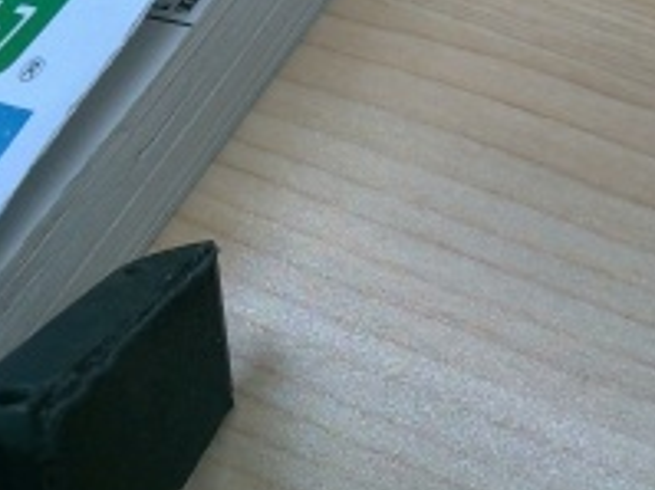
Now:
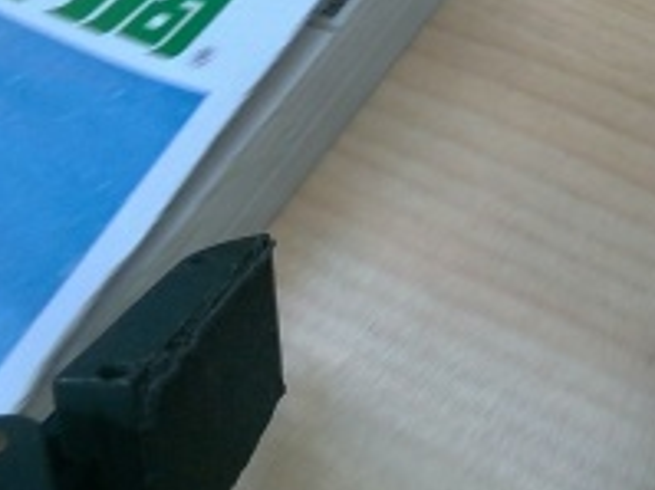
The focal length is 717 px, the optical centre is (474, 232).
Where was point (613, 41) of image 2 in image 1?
[534, 15]
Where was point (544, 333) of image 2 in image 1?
[461, 357]
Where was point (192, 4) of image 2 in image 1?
[25, 10]
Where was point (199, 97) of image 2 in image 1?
[24, 116]
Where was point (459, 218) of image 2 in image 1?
[361, 230]
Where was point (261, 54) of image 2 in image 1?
[93, 59]
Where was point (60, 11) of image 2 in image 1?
out of view
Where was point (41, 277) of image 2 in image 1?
out of view
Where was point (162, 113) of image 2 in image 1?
out of view
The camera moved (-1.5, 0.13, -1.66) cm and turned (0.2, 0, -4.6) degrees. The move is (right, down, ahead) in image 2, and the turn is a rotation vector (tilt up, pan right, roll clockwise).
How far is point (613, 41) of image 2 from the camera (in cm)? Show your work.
Same point in image 1: (534, 15)
Lens distortion: small
Without the rotation = (534, 15) rotated by (-0.2, 0, 4.6) degrees = (551, 23)
Shift in x = 551 - 613 = -62 px
Pixels from centre = 551 - 474 = 77 px
Depth = (focal length · move right - pixels from centre · move ahead) / shift = (717 · (-1.5) - 77 · (-1.66)) / (-62) = (-1075.5 - (-127.82)) / (-62) = -947.68 / (-62) = 15.3 cm
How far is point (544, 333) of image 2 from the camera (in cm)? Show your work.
Same point in image 1: (461, 357)
Lens distortion: small
Without the rotation = (461, 357) rotated by (-0.2, 0, 4.6) degrees = (451, 358)
Shift in x = 451 - 544 = -93 px
Pixels from centre = 451 - 474 = -23 px
Depth = (focal length · move right - pixels from centre · move ahead) / shift = (717 · (-1.5) - (-23) · (-1.66)) / (-93) = (-1075.5 - 38.18) / (-93) = -1113.68 / (-93) = 12.0 cm
